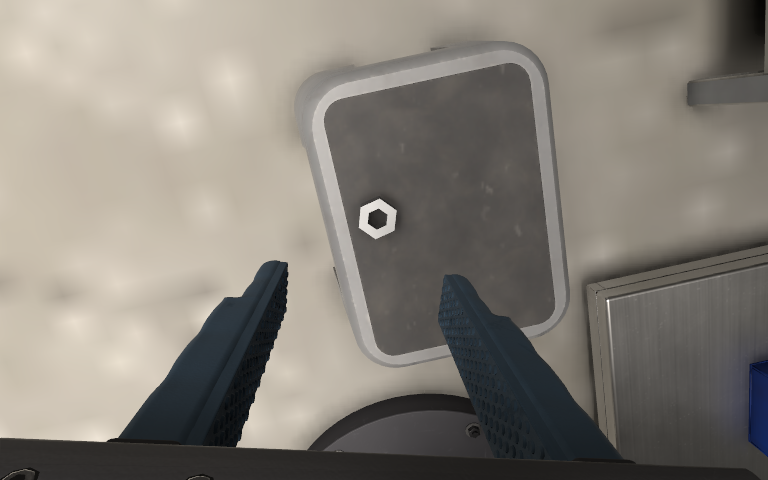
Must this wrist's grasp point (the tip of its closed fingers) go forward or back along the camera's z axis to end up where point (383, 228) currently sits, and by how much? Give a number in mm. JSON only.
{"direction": "forward", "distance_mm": 206}

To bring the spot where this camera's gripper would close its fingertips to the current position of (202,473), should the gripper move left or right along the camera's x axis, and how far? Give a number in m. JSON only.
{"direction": "left", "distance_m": 0.018}

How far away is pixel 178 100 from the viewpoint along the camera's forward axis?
59.3cm

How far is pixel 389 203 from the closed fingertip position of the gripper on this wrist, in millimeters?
223

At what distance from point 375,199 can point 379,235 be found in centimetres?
3.3

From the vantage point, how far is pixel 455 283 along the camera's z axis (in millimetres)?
195

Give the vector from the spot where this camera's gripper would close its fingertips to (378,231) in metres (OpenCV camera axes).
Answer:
(0.004, -0.032, 0.206)

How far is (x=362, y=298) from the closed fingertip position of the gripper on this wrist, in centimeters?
24.3

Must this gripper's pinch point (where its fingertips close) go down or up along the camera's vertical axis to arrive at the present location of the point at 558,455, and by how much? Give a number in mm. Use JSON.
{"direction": "down", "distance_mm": 21}

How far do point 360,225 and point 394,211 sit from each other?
0.110 ft

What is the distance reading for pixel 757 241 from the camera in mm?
702

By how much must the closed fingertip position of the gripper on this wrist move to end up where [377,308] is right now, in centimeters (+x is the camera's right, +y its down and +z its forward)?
(0.2, 4.5, 24.3)

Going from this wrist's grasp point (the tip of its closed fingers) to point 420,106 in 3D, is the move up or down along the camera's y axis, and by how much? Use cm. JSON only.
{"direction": "up", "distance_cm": 14.4}

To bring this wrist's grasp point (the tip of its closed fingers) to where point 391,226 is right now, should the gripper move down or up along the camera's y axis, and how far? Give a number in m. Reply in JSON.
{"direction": "up", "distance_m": 0.037}

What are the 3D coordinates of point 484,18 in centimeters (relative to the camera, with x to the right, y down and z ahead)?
(13.3, -29.3, 59.2)

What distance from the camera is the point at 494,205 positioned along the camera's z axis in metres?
0.430

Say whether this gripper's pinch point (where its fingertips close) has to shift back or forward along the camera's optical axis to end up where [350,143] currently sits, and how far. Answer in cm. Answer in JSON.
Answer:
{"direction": "forward", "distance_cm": 20.0}

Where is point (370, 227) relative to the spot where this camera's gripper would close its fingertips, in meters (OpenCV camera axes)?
(-0.004, -0.036, 0.205)

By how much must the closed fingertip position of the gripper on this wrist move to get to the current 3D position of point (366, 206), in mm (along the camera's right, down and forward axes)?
(-7, -55, 199)

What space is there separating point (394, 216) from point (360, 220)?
31mm
